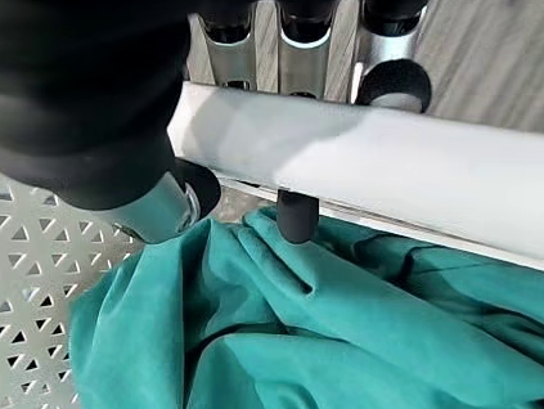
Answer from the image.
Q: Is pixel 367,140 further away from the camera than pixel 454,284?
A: No.
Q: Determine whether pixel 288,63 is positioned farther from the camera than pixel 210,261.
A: No.
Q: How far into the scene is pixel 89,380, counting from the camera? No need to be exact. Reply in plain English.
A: Along the camera's viewing axis, pixel 89,380 is 7 inches out.
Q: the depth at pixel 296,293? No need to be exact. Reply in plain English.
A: Along the camera's viewing axis, pixel 296,293 is 6 inches out.
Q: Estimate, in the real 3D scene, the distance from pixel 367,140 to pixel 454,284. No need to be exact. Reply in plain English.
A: The Euclidean distance from pixel 367,140 to pixel 454,284 measures 3 inches.
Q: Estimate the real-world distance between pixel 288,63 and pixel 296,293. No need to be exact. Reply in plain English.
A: A straight line from pixel 288,63 to pixel 296,293 would be 3 inches long.
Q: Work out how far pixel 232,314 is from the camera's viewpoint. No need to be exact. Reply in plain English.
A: In camera coordinates, pixel 232,314 has a depth of 6 inches.
